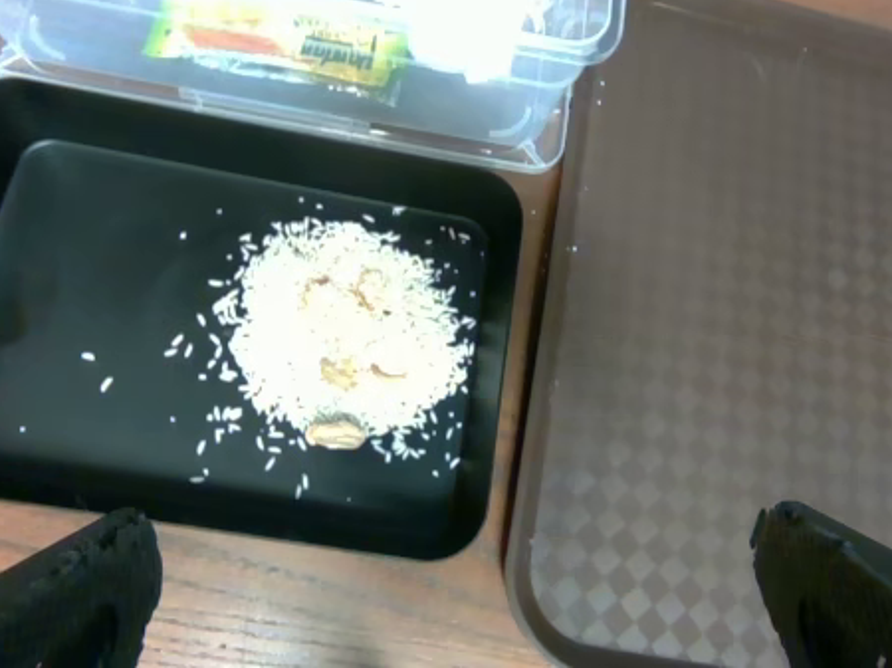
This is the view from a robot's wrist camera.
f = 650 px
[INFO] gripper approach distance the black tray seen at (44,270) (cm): 22.1
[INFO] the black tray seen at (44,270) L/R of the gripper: left
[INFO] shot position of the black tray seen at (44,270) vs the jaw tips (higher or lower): higher
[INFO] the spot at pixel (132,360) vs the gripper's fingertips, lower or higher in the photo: higher
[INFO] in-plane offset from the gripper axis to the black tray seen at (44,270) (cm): left 20.2; down 4.8
